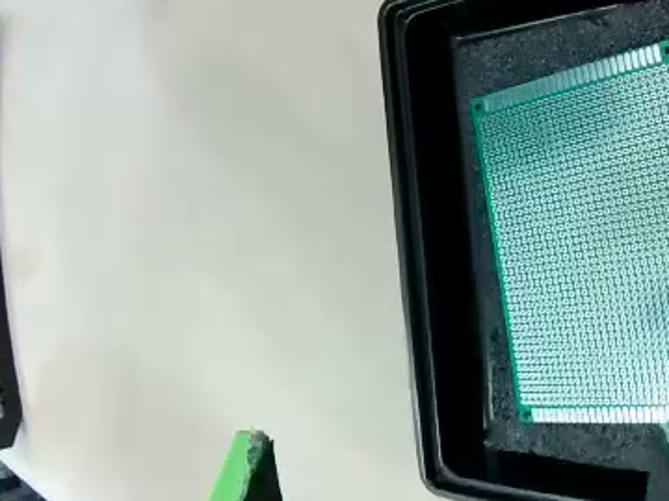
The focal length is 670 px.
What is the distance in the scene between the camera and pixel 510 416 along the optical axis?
0.238 m

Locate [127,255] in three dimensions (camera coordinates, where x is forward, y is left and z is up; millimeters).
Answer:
(453, 145, -3)

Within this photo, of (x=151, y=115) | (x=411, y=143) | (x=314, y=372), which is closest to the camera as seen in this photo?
(x=411, y=143)

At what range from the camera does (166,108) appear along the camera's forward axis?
0.400 metres

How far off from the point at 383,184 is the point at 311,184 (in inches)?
1.77

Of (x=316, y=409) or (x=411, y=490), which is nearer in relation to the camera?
(x=411, y=490)

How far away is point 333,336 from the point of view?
12.40 inches

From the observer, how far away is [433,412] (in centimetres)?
24.4

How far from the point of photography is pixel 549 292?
21.9 cm

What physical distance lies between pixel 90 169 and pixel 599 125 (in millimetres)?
394

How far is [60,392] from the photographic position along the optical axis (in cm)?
58.5

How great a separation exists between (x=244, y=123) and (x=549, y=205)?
18.4 centimetres

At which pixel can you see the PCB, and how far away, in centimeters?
[603, 242], 20.3 centimeters

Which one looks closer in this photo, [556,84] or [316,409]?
[556,84]

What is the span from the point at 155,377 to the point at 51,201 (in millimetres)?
204

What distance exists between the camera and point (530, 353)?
0.743 feet

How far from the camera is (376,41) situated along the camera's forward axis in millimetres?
278

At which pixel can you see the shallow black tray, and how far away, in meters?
(419, 260), 0.241 meters

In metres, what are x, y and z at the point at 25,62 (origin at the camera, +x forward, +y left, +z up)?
(0.581, 0.302, 0.177)
